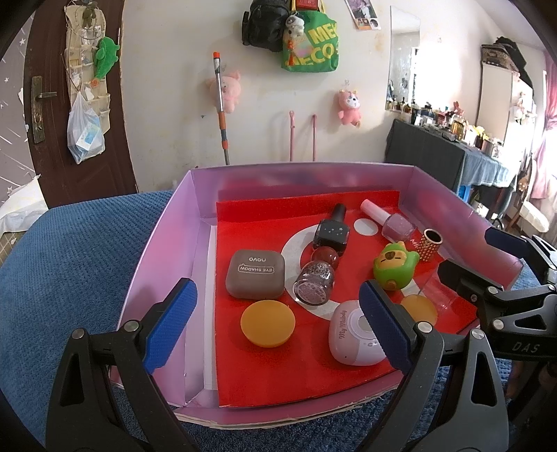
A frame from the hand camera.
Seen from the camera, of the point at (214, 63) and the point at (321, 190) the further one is the point at (214, 63).
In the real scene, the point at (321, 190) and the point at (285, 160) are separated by 115 cm, point to point.
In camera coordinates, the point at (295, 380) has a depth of 11 cm.
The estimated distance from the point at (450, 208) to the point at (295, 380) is 26 cm.
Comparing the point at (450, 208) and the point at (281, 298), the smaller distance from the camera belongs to the point at (281, 298).
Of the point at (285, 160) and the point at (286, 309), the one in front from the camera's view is the point at (286, 309).
